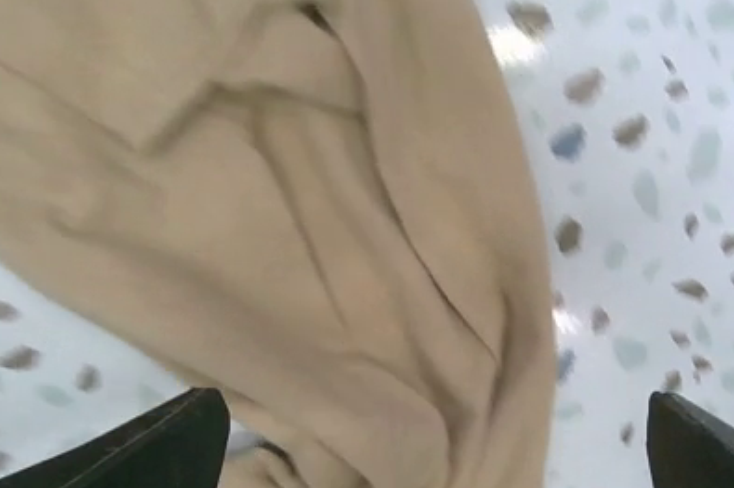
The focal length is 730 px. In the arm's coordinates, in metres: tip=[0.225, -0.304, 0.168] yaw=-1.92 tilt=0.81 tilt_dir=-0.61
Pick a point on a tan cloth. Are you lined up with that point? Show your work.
Tan cloth: at (274, 190)
Where the gripper would land if lowered vertically: (345, 323)
Gap right in the image ≈ -0.028 m
Gap up in the image ≈ 0.054 m
Image right, in the arm's axes = (cos(yaw), sin(yaw)) = (cos(-1.92), sin(-1.92)) = (-0.342, -0.940)
Image up, in the arm's axes = (-sin(yaw), cos(yaw)) = (0.940, -0.342)
Move = gap right * image right + gap up * image up = -0.028 * (-0.342, -0.940) + 0.054 * (0.940, -0.342) = (0.060, 0.008) m
Target = tip + move = (0.225, -0.304) + (0.060, 0.008) = (0.285, -0.296) m
Length of the move = sqrt(0.060^2 + 0.008^2) = 0.061 m
Lined up (within 0.02 m)? 0.061 >= 0.02, so no
